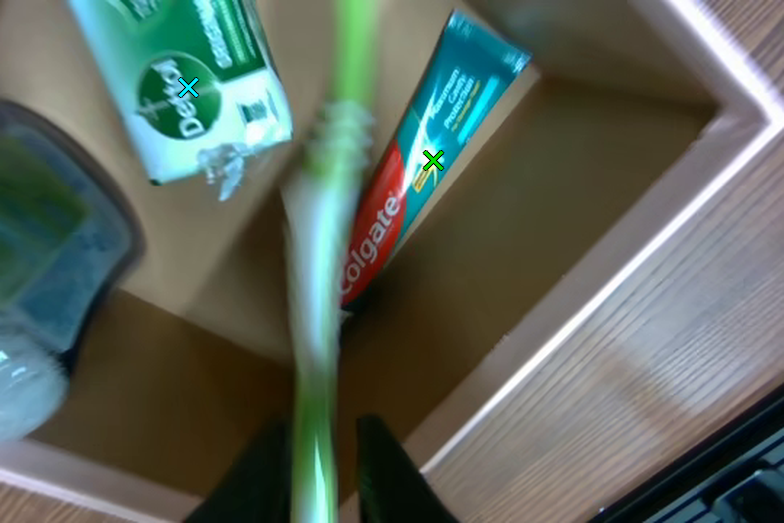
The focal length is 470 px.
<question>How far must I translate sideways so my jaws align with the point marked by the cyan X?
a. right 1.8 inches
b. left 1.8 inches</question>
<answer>b</answer>
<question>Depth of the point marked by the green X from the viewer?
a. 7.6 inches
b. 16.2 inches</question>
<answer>a</answer>
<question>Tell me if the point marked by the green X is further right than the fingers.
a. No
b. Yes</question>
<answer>b</answer>
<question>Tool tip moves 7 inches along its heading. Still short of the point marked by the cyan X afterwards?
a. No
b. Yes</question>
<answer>a</answer>
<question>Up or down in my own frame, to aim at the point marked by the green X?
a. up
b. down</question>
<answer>a</answer>
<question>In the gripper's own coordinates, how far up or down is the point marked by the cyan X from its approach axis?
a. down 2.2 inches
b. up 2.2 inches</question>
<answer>b</answer>
